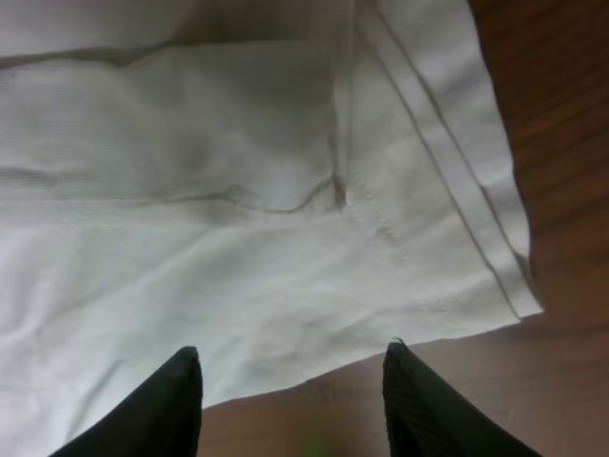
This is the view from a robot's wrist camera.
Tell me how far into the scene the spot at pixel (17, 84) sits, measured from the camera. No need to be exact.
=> 9 centimeters
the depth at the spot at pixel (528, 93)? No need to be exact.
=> 10 centimeters
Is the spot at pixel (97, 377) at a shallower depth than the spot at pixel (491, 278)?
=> no
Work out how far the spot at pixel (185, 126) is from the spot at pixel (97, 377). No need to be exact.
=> 13 centimeters
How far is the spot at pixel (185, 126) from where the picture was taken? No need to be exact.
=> 10 centimeters
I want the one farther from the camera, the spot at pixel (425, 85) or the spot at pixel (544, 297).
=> the spot at pixel (544, 297)
